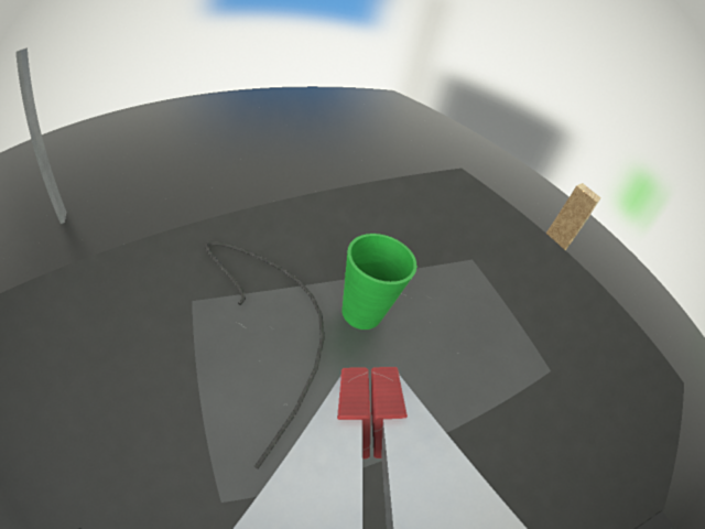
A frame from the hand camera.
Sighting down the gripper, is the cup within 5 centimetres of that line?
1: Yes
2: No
1
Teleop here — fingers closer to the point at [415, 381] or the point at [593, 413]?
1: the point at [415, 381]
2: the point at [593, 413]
1
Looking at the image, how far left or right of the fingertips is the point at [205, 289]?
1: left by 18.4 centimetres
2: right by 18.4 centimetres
1
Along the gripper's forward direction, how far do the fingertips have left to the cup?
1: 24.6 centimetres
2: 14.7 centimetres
1
